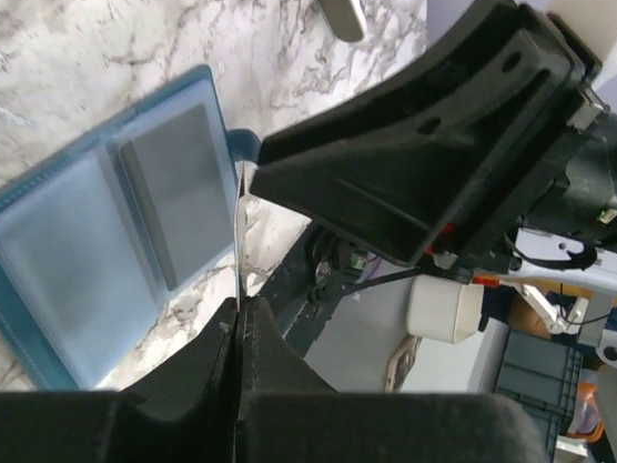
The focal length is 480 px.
> is pixel (218, 6) closer than 12 cm to the camera
[A] No [B] Yes
[A] No
> Is pixel (127, 262) further away from the camera than pixel (412, 49)?
[A] Yes [B] No
[B] No
> Camera-to-pixel (148, 348) range?
[A] 15.0 cm [B] 25.8 cm [C] 75.7 cm [D] 44.2 cm
[B] 25.8 cm
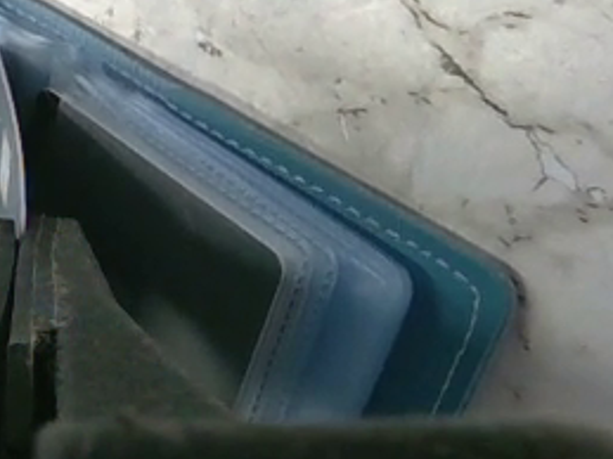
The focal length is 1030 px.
> is pixel (441, 251) closer than 10 cm to the camera
[A] No [B] Yes
[A] No
> Camera-to-pixel (211, 308) range?
[A] 1.5 cm [B] 14.9 cm [C] 6.9 cm [D] 3.2 cm
[B] 14.9 cm
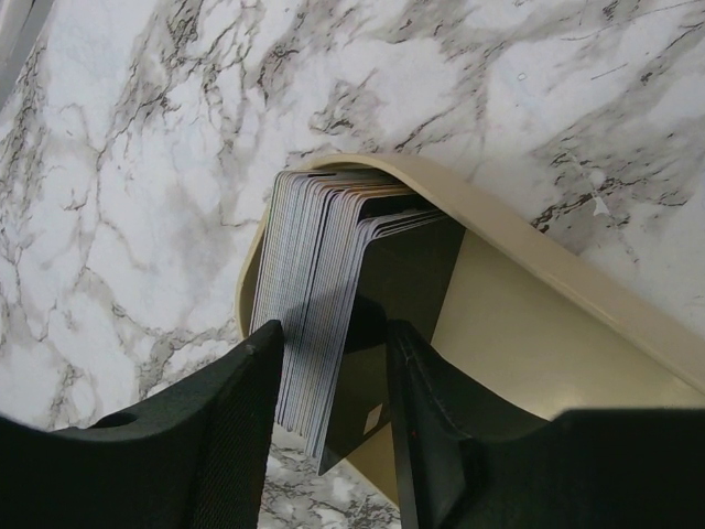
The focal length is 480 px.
> is pixel (519, 177) closer than 30 cm to the camera
[A] No [B] Yes
[B] Yes
> Camera-to-pixel (477, 276) range?
[A] 17.1 cm [B] 37.4 cm [C] 81.9 cm [D] 179.3 cm
[A] 17.1 cm
